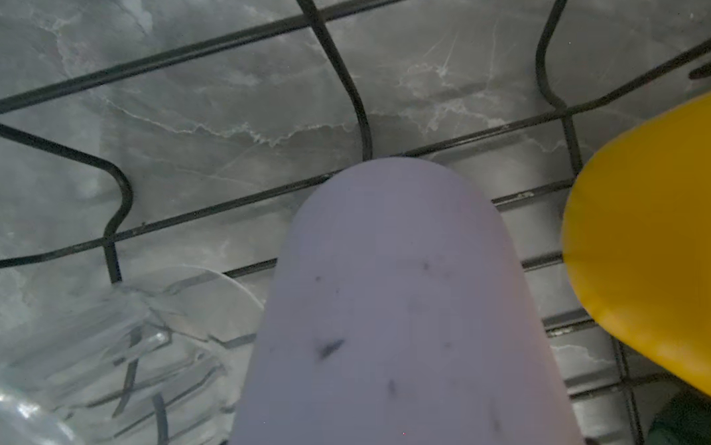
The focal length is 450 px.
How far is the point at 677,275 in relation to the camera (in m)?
0.084

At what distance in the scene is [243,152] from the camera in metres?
0.205

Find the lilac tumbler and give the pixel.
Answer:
(408, 360)

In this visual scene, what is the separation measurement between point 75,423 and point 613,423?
7.68 inches

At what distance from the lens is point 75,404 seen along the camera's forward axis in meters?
0.104

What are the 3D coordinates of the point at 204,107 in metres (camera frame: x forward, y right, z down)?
(0.208, -0.066, -0.048)

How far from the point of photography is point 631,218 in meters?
0.103

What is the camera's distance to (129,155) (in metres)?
0.214

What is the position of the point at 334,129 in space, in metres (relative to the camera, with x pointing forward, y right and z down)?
(0.199, -0.008, -0.038)

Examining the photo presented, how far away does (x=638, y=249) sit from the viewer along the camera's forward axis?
0.324 feet

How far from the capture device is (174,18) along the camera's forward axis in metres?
0.210

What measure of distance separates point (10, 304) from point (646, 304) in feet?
0.840

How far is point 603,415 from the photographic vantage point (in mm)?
185

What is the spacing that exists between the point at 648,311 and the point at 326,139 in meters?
0.141
